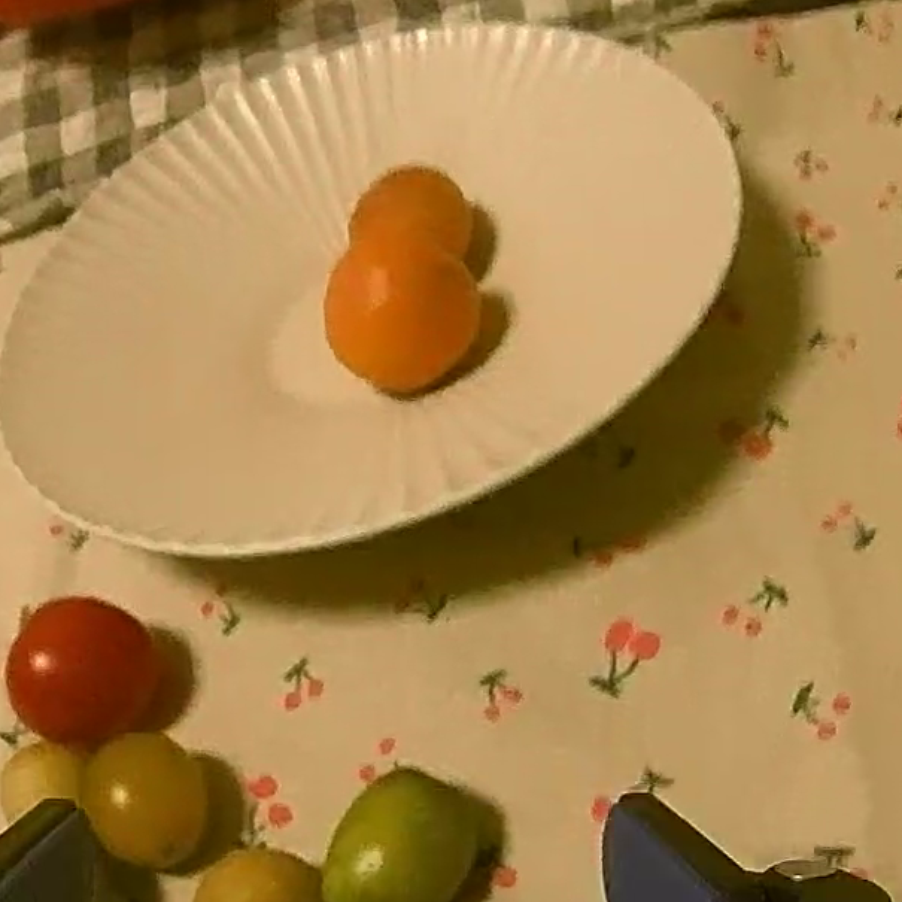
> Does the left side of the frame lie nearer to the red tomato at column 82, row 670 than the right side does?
yes
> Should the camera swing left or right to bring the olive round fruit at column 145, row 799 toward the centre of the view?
left
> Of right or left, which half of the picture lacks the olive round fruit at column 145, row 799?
right
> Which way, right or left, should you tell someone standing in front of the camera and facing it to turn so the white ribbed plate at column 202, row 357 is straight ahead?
right
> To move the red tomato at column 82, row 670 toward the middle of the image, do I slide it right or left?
right
